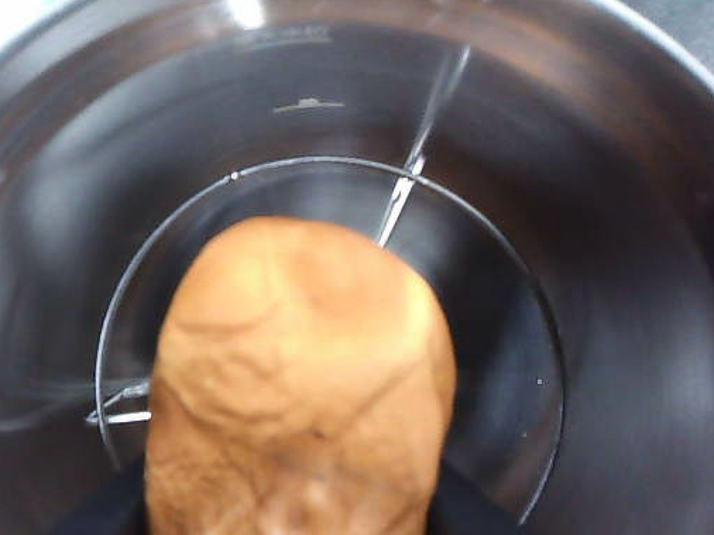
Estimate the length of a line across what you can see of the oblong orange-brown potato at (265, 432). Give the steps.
Physical span ~ 4.1 cm
Opposite edges: (149, 431), (445, 435)
Apparent span = sqrt((445 - 149)**2 + (435 - 431)**2) = 296 px
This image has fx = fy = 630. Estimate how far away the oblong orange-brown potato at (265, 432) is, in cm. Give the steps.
Depth = focal length * physical span / apparent span = 630 * 4.1 / 296 = 8.7 cm
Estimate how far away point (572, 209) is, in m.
0.129
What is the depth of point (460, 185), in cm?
13.6
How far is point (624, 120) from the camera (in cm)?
11.7
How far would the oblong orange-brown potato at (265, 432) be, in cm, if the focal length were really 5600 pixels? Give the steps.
Depth = focal length * physical span / apparent span = 5600 * 4.1 / 296 = 77.6 cm
